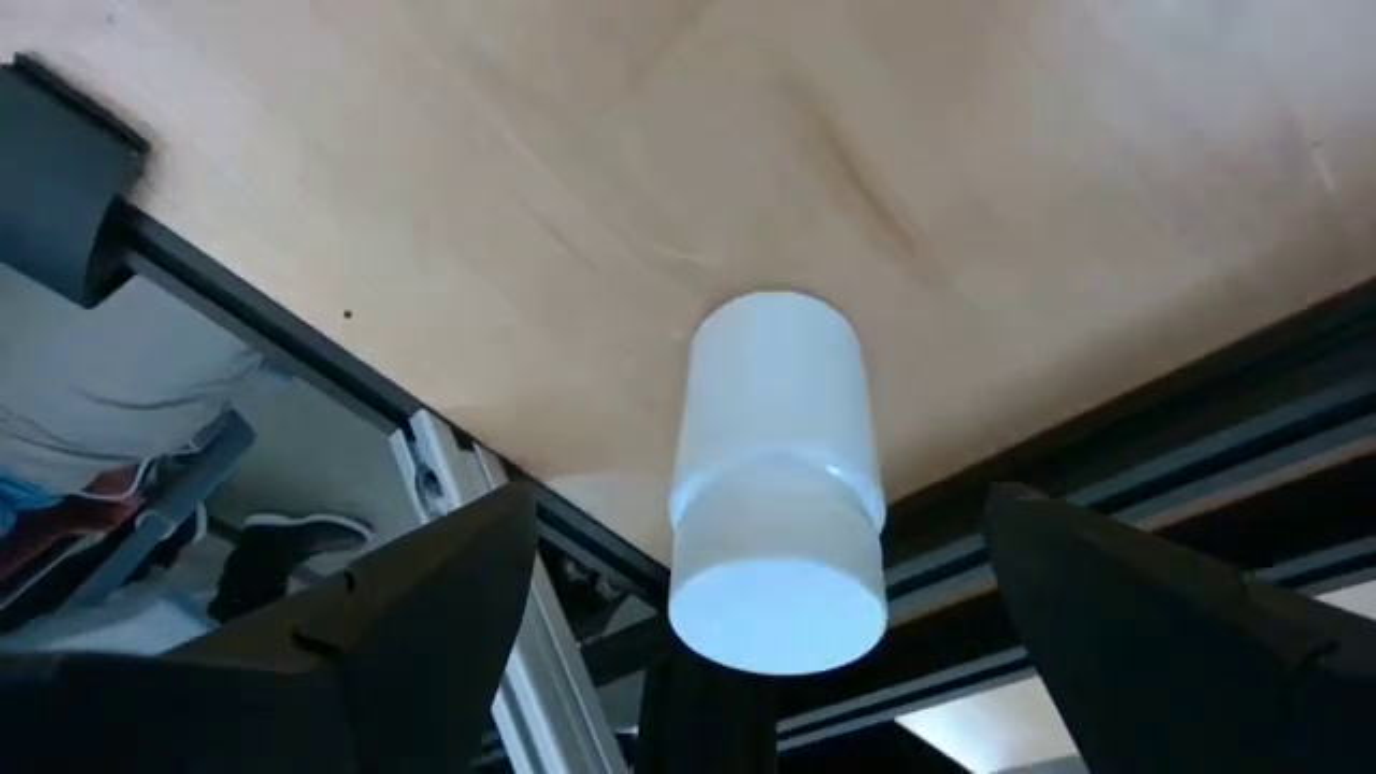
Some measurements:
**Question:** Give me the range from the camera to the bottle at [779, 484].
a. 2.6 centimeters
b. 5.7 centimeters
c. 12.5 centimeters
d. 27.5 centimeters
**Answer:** c

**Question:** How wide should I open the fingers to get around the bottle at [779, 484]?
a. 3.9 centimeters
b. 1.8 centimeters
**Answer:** a

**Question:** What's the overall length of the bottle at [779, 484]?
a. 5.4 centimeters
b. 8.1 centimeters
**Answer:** b

